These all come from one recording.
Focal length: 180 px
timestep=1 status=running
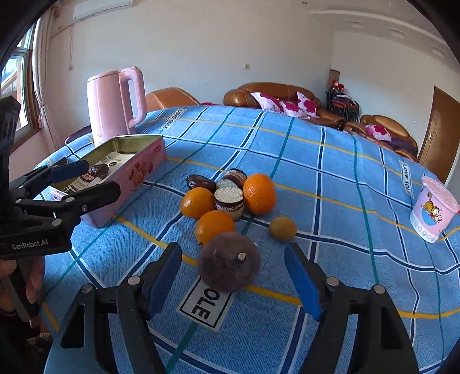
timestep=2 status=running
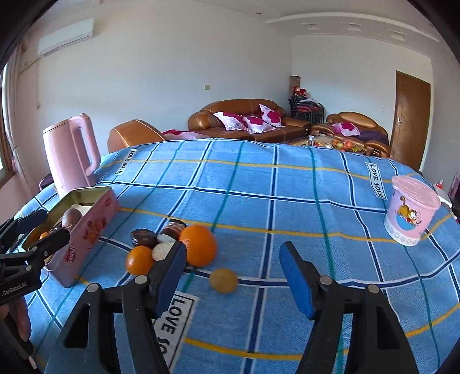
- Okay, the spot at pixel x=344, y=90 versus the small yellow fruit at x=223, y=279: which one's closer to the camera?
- the small yellow fruit at x=223, y=279
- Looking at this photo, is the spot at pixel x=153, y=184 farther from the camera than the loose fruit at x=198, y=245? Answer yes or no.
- yes
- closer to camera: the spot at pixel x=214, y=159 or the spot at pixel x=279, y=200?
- the spot at pixel x=279, y=200
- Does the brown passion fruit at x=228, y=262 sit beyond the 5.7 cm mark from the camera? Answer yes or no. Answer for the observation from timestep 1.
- yes
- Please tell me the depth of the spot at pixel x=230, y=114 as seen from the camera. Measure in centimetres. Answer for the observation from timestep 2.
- around 220.3 cm
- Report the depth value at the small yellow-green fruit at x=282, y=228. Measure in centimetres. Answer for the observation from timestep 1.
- around 16.9 cm
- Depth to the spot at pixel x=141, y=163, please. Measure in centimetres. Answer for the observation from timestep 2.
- around 39.9 cm
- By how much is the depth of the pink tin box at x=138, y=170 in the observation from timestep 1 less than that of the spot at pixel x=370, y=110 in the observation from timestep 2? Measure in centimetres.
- 222.3 cm
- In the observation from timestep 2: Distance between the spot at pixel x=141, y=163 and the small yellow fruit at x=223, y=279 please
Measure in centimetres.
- around 36.6 cm
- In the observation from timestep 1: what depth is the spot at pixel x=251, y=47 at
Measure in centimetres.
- around 198.6 cm
